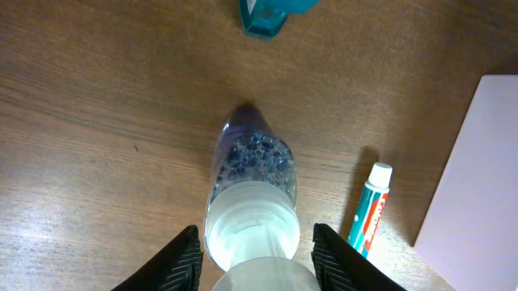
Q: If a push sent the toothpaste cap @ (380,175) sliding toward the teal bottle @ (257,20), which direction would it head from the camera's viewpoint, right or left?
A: left
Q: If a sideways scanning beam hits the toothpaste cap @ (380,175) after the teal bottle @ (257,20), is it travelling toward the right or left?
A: right
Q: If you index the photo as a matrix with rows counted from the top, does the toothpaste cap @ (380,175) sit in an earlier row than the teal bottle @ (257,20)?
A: no
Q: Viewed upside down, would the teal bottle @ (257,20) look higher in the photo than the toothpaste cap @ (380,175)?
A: no
